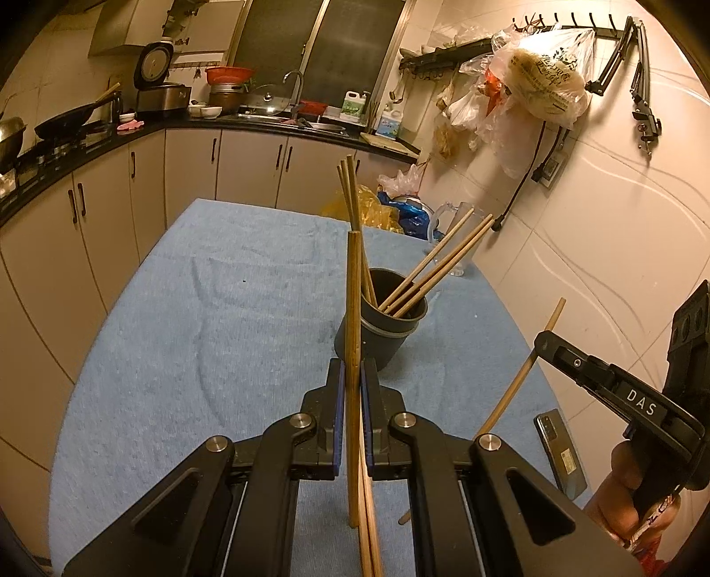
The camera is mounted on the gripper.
Input: Which would the camera see as farther away: the spot at pixel column 503, row 343 or the spot at pixel column 553, row 241?
Output: the spot at pixel column 553, row 241
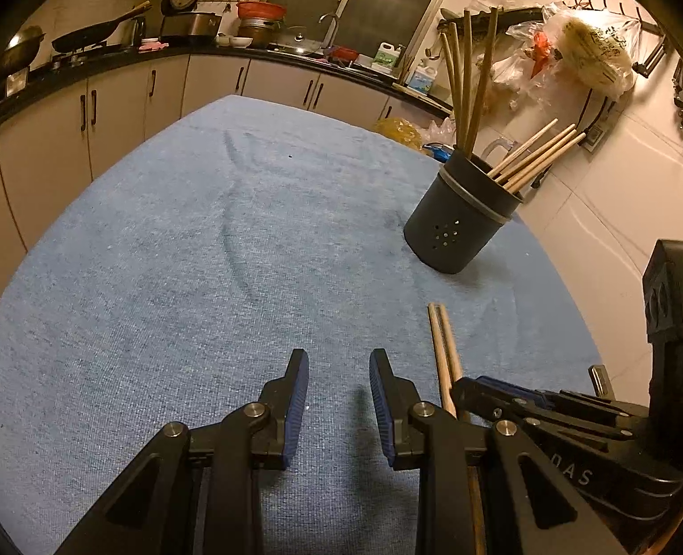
Input: Which would the camera see as farther away: the spot at pixel column 433, row 266 or the spot at pixel column 348, row 518?
Output: the spot at pixel column 433, row 266
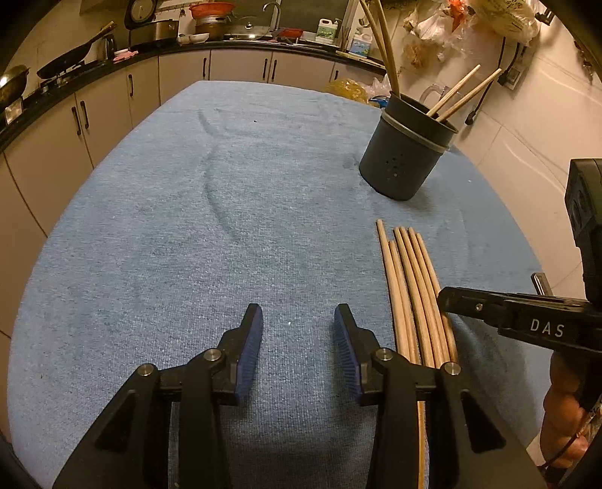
Input: Which would the camera see as farther away: the spot at pixel column 110, row 190 or the spot at pixel column 427, row 199?
Output: the spot at pixel column 427, row 199
